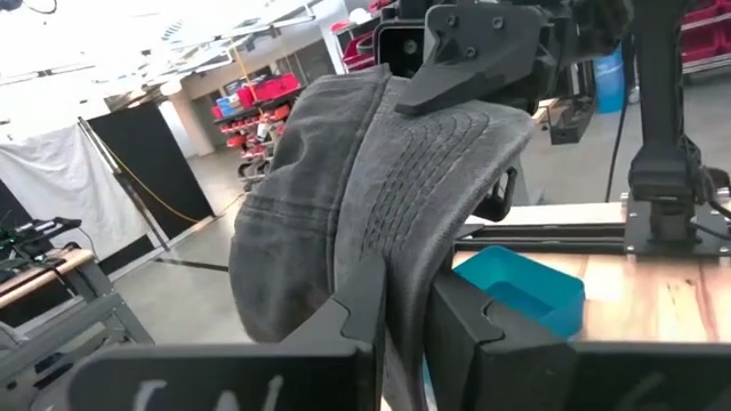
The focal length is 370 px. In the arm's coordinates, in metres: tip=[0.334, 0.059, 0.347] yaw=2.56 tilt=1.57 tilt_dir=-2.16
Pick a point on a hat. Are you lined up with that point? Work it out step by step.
Hat: pixel (394, 274)
Where the gripper would land, going straight down: (402, 273)
Gap right in the picture ≈ -0.002 m
Gap up in the picture ≈ -0.012 m
Picture right, in the arm's axes = (cos(yaw), sin(yaw)) = (cos(2.56), sin(2.56)) = (-0.836, 0.549)
Picture up, in the arm's axes = (-sin(yaw), cos(yaw)) = (-0.549, -0.836)
Move = gap right × picture right + gap up × picture up = -0.002 × (-0.836, 0.549) + (-0.012) × (-0.549, -0.836) = (0.008, 0.009) m
Goal = tip + move = (0.334, 0.059) + (0.008, 0.009) = (0.342, 0.068) m
Distance to move = √(0.008² + 0.009²) = 0.012 m
Lined up (within 0.02 m)? 0.012 < 0.02, so yes
